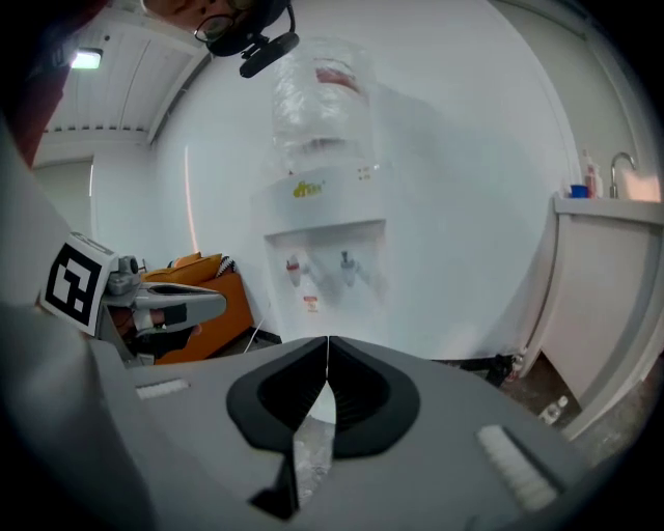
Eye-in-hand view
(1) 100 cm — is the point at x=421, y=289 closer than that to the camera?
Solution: Yes
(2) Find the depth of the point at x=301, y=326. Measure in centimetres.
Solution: About 38.2 cm
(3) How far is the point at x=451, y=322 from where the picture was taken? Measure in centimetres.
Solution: About 50.4 cm
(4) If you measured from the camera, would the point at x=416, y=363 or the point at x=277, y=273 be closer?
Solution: The point at x=416, y=363
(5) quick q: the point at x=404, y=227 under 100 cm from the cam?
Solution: Yes
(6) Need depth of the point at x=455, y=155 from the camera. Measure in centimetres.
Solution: About 38.1 cm
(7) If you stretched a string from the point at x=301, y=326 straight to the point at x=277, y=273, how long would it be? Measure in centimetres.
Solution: About 15.0 cm
